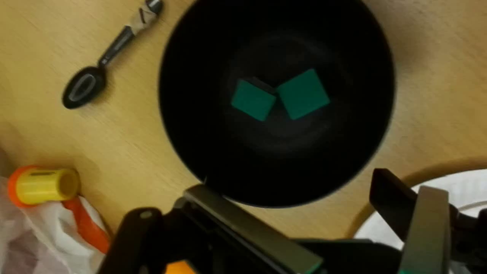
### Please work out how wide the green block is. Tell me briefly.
Roughly 1 inch.

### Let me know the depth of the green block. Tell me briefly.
The camera is 9 inches from the green block.

